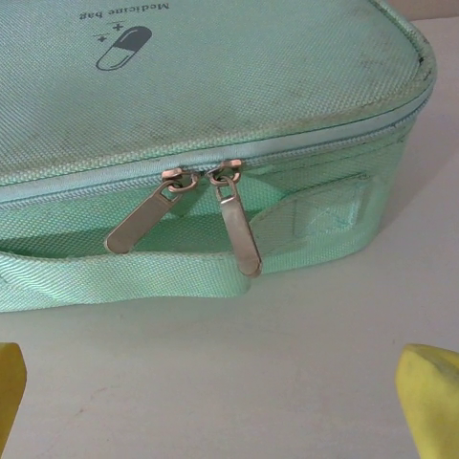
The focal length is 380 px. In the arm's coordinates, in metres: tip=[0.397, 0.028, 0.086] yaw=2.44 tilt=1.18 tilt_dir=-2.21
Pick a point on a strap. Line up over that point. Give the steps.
Strap: at (92, 273)
Spot straight below the gripper: (234, 432)
Gap right in the picture ≈ -0.049 m
Gap up in the picture ≈ 0.045 m
Picture right, in the arm's axes = (cos(yaw), sin(yaw)) = (cos(2.44), sin(2.44)) = (-0.764, 0.645)
Picture up, in the arm's axes = (-sin(yaw), cos(yaw)) = (-0.645, -0.764)
Move = gap right × picture right + gap up × picture up = -0.049 × (-0.764, 0.645) + 0.045 × (-0.645, -0.764) = (0.008, -0.066) m
Goal = tip + move = (0.397, 0.028) + (0.008, -0.066) = (0.405, -0.038) m
Length of the move = √(0.008² + (-0.066)²) = 0.066 m
Already lined up (within 0.02 m)? 0.066 ≥ 0.02, so no
